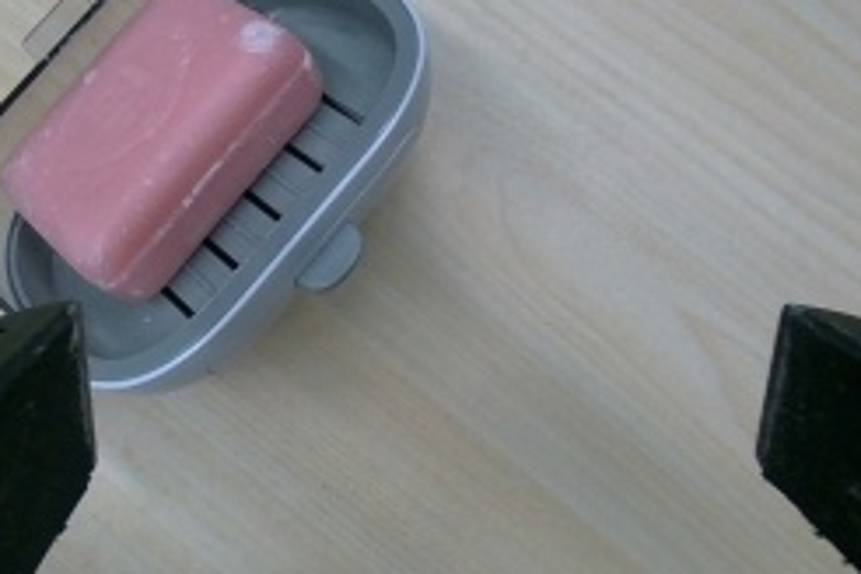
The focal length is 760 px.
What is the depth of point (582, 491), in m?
0.235
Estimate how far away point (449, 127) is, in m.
0.247
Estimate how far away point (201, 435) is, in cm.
23.7
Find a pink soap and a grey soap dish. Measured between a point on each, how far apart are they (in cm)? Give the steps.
Pink soap: pixel (162, 127), depth: about 17.7 cm
Grey soap dish: pixel (365, 148), depth: about 18.5 cm
Difference in the image plane: about 4.8 cm
Depth difference = 18.5 - 17.7 = 0.8 cm
Distance = sqrt(difference in the image plane^2 + depth difference^2) = sqrt(4.8^2 + 0.8^2) = 4.9 cm
